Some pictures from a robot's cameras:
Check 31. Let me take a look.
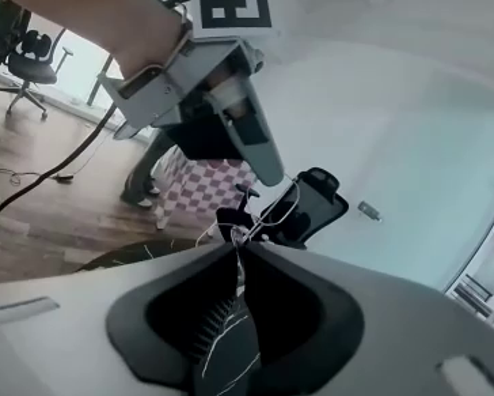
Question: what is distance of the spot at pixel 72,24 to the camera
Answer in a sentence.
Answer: I'd say 9 cm.

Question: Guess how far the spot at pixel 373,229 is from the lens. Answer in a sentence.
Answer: I'd estimate 156 cm.

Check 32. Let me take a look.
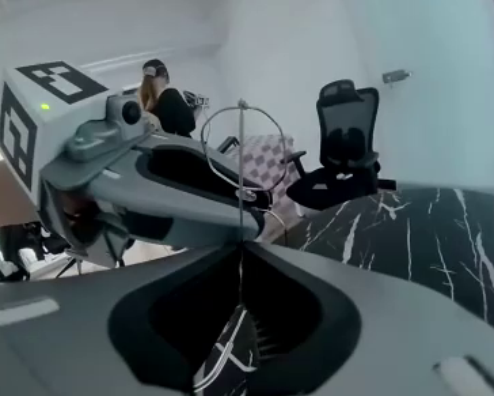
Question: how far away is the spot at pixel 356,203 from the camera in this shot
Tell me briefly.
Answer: Depth: 64 cm.

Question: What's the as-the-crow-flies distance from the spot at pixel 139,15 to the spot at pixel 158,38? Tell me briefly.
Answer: Looks like 43 cm.

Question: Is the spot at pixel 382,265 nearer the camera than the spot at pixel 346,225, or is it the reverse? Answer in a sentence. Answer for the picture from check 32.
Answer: The spot at pixel 382,265 is closest.

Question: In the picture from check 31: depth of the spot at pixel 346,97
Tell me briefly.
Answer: Estimated at 183 cm.

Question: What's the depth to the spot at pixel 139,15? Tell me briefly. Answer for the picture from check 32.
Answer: Roughly 175 cm.

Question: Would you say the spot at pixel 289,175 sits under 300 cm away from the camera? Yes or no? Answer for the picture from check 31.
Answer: yes

